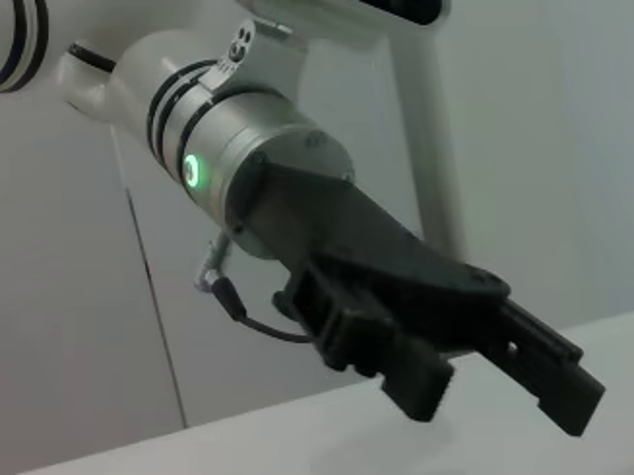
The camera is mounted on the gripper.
For pixel [152, 396] versus pixel [35, 472], closer to the camera is pixel [35, 472].
The camera sees pixel [613, 313] at a depth of 101cm.
The range from the camera to pixel [82, 305] is 132cm.
Pixel [128, 189] sits 128cm from the camera.
